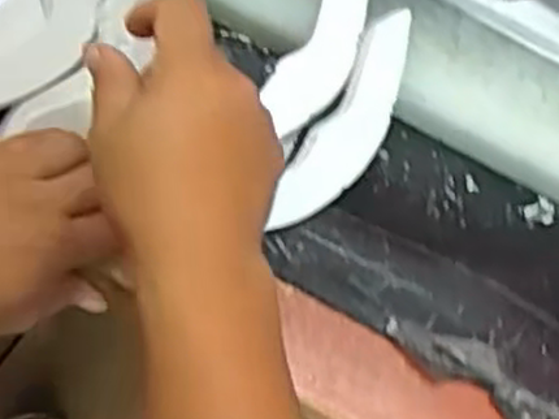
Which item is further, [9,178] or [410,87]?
[410,87]

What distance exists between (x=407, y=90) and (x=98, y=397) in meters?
0.90

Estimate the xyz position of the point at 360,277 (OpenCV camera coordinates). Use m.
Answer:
(0.045, 0.039, 0.531)

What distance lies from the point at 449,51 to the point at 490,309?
160 millimetres

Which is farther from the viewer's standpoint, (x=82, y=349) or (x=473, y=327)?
(x=82, y=349)

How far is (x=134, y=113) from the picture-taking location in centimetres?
37.5

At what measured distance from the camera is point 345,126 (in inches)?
21.32

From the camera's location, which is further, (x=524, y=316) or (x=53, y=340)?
(x=53, y=340)

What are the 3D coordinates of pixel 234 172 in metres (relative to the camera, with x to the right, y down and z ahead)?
(-0.018, -0.015, 0.373)

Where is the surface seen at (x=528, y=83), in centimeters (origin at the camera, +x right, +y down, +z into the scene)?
(15.4, -7.8, 59.1)

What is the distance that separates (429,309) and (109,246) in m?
0.19

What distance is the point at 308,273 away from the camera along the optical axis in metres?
0.53

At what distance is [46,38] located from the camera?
51.8cm

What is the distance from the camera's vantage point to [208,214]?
370 millimetres

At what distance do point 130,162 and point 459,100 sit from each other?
0.26m

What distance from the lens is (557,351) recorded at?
53.2cm

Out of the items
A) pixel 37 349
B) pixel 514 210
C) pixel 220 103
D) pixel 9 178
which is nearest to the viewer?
pixel 220 103

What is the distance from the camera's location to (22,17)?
1.727 ft

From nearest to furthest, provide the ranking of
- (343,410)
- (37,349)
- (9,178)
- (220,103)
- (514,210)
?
(220,103), (9,178), (343,410), (514,210), (37,349)

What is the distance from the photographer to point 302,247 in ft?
1.75

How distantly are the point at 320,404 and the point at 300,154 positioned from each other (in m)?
0.14

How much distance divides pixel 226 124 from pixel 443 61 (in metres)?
0.24

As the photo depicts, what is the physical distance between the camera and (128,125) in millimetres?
375
